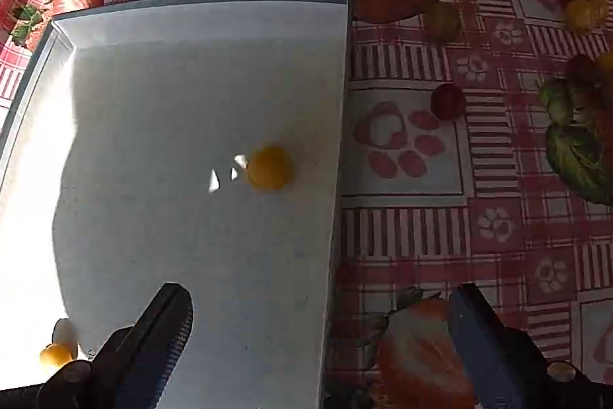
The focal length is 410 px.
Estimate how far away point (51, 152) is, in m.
0.226
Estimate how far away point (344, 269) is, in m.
0.193
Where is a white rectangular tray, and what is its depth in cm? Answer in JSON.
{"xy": [131, 40], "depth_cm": 25.0}
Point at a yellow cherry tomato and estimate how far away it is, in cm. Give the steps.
Pixel: (269, 167)
Endpoints: (246, 172), (293, 164)
Apparent span = √((293 − 246)² + (172 − 164)²) = 48 px
True span ≈ 2.3 cm
Depth = focal length × true span / apparent span = 410 × 2.3 / 48 = 19.6 cm
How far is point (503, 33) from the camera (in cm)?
23.1
